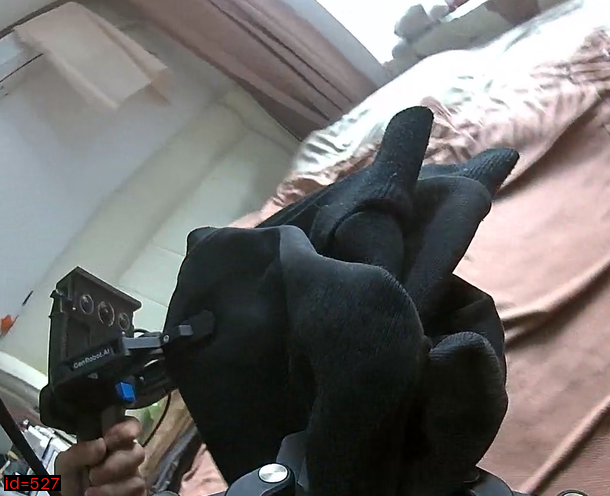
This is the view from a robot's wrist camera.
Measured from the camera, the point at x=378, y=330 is 72 mm away.
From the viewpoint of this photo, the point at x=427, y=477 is 65 mm away.
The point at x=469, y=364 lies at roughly 69 mm from the camera.
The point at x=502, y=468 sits 176 mm from the camera.
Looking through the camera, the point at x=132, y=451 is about 203 mm away.
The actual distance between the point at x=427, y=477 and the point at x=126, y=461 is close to 213 mm.
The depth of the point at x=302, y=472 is 73 mm.
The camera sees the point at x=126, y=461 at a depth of 196 mm.
